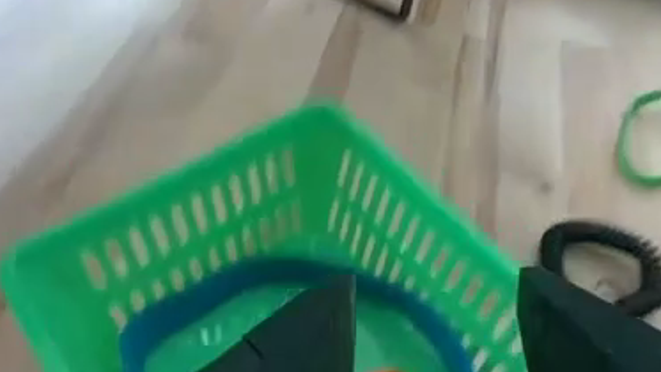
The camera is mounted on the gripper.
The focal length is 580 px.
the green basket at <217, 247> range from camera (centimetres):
20.4
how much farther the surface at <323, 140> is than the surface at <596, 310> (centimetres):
12.4
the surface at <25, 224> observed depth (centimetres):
23.6
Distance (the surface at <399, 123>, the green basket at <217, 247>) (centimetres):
11.9
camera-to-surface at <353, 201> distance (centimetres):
20.9
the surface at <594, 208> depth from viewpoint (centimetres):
25.1
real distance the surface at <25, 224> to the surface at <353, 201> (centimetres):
13.0
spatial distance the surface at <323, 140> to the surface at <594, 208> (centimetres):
13.3
